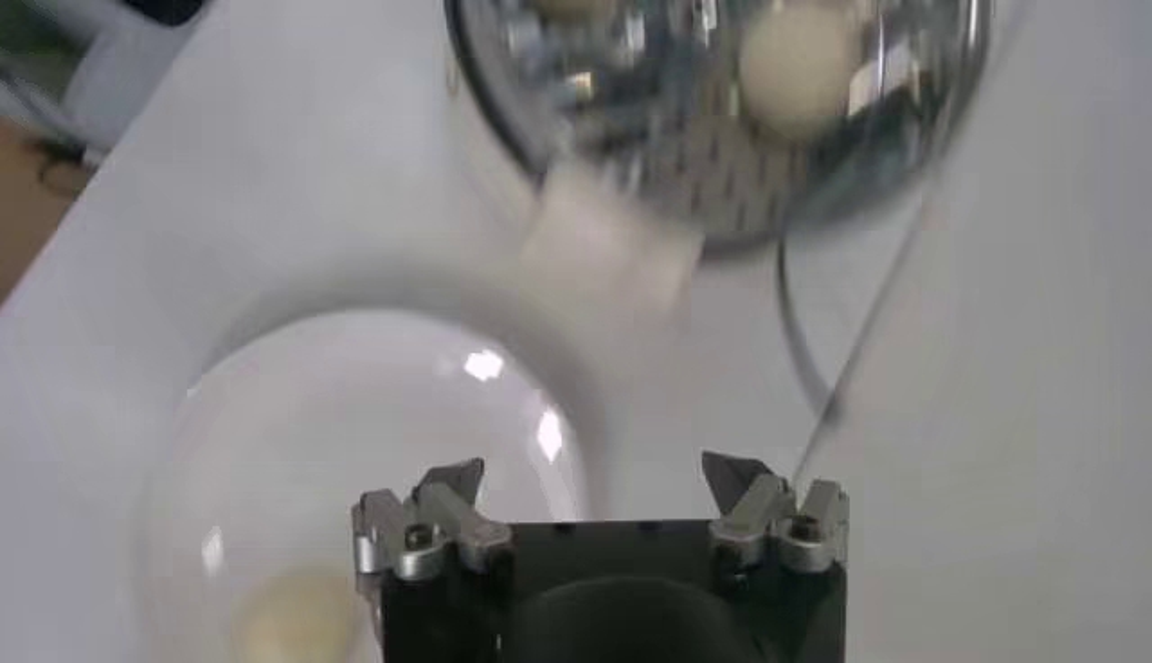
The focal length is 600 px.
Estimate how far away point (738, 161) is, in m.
0.358
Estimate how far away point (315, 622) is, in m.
0.425
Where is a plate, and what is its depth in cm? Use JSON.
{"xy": [362, 415], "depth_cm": 43.8}
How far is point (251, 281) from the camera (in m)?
0.425
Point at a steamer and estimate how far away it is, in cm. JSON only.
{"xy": [594, 110], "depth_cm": 34.0}
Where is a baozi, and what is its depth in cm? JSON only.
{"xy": [290, 617], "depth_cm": 42.2}
